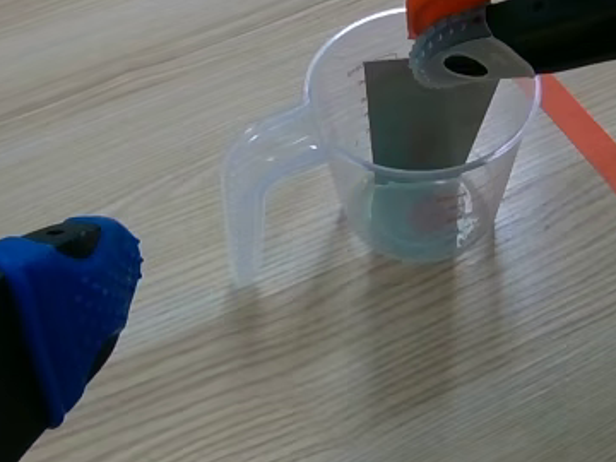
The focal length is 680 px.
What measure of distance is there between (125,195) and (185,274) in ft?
0.204

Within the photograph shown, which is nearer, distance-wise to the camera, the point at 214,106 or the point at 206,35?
the point at 214,106

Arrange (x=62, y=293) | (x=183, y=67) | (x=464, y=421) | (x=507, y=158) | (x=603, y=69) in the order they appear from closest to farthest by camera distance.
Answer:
1. (x=62, y=293)
2. (x=507, y=158)
3. (x=464, y=421)
4. (x=603, y=69)
5. (x=183, y=67)

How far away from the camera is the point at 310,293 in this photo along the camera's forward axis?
1.044 feet

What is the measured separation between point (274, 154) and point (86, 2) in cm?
22.0

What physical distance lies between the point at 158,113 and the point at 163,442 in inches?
7.40

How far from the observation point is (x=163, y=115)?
39.0 centimetres

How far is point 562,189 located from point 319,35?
176 millimetres

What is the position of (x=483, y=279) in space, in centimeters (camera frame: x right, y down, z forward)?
(8.2, 2.3, 31.0)

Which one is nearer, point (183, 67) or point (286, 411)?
point (286, 411)

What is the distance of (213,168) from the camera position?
0.366 meters

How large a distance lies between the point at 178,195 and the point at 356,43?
128 mm

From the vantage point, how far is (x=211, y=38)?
1.378 feet

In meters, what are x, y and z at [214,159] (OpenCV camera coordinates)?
(-0.050, -0.039, 0.369)

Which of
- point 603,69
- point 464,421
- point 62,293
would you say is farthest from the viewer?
point 603,69

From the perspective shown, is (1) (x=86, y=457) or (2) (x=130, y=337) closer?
(1) (x=86, y=457)

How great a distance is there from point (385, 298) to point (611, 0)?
0.191 metres

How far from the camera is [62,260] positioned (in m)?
0.094

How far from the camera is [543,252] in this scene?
31.4 cm

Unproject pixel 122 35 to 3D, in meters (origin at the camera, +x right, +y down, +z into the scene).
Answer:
(-0.117, -0.124, 0.431)

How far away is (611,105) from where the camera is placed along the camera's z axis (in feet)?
1.168

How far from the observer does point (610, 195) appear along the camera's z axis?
1.067 ft

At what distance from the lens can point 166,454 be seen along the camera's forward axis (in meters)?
0.287
